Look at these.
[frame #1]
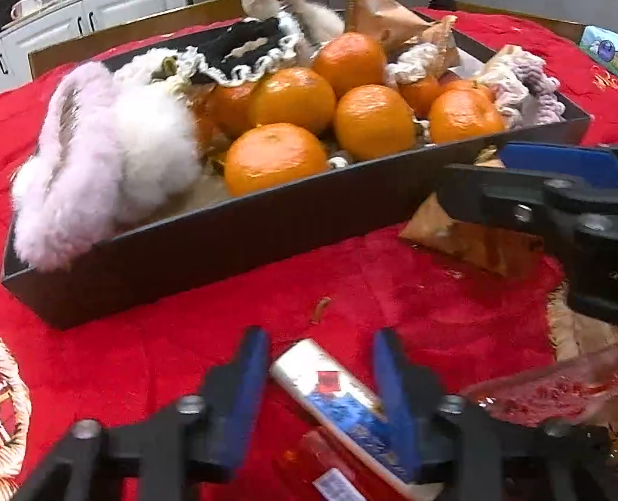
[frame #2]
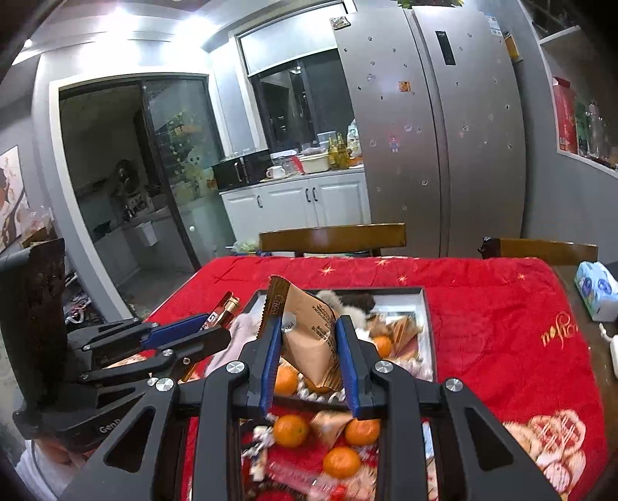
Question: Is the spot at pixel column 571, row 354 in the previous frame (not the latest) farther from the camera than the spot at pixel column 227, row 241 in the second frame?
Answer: No

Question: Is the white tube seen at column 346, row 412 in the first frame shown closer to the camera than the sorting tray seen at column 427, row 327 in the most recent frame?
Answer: Yes

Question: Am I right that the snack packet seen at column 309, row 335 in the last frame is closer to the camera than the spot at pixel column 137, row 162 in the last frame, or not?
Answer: Yes

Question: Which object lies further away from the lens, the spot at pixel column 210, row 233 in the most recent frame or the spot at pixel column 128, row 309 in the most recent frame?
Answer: The spot at pixel column 210, row 233 in the most recent frame

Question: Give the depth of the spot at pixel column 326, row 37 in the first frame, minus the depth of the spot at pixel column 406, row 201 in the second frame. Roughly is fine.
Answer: -936 millimeters

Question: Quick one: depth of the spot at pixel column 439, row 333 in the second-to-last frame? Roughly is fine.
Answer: About 126 millimeters

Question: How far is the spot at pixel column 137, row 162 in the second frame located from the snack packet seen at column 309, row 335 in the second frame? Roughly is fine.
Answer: About 4150 millimeters

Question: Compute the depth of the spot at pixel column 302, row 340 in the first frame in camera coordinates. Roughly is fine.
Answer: About 127 millimeters

